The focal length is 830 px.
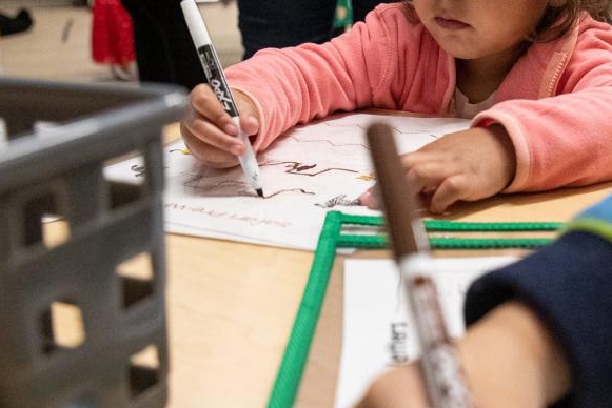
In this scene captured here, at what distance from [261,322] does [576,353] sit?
161mm

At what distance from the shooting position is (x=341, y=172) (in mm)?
613

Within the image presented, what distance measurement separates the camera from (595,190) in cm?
56

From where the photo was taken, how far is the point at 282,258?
458 mm

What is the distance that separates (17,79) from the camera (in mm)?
310

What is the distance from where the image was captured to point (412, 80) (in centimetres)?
83

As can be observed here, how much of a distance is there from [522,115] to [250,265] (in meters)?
0.23

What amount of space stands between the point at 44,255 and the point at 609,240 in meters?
0.19

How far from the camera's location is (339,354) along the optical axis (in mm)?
343

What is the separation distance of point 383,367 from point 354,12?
39.2 inches

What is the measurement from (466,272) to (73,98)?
0.22 meters

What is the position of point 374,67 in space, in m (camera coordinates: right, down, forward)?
(0.07, -0.13, 0.82)

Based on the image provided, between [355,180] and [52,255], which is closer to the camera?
[52,255]

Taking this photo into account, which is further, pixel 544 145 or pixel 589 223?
pixel 544 145

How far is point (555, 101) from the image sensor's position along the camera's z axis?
0.59 m

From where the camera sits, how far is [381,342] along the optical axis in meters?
0.35

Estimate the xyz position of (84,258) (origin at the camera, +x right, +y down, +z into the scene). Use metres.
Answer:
(-0.06, 0.02, 0.26)

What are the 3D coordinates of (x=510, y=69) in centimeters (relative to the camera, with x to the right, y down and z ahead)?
(20, -13, 81)

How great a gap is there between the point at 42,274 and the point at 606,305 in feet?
0.59

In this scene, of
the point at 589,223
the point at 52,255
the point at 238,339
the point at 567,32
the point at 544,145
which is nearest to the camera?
the point at 52,255

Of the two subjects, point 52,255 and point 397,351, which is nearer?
point 52,255

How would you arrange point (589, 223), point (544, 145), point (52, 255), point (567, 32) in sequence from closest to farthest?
point (52, 255) < point (589, 223) < point (544, 145) < point (567, 32)

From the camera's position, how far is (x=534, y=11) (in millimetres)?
768
